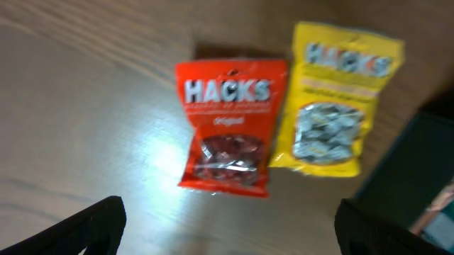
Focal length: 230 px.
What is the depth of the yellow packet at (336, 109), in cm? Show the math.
Actual size ~ 16.4 cm
Opposite edges: (324, 175), (351, 30)
Size in the image = sqrt((351 - 324)**2 + (175 - 30)**2) = 147 px
Depth = focal length * actual size / size in the image = 230 * 16.4 / 147 = 25.7 cm
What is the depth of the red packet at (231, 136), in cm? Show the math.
Actual size ~ 15.1 cm
Opposite edges: (231, 60), (231, 193)
Size in the image = 193 - 60 = 133 px
Depth = focal length * actual size / size in the image = 230 * 15.1 / 133 = 26.1 cm
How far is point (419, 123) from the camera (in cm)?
26.3
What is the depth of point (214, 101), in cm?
24.1
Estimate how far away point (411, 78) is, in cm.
26.0
